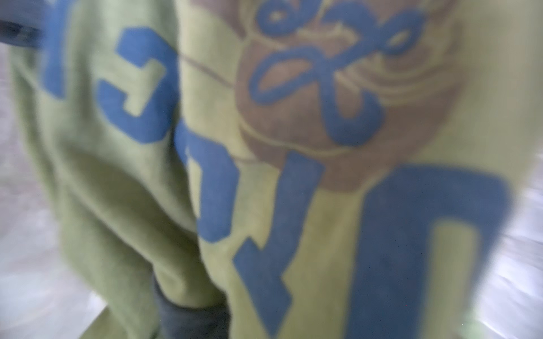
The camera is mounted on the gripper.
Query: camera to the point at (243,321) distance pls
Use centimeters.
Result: 6.0 cm.
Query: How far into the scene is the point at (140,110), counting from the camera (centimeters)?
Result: 6.2 cm or so.
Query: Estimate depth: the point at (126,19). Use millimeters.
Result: The depth is 61 mm.
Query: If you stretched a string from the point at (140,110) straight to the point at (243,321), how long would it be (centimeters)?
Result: Looks like 7.2 cm.
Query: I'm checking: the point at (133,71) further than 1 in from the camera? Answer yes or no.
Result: Yes
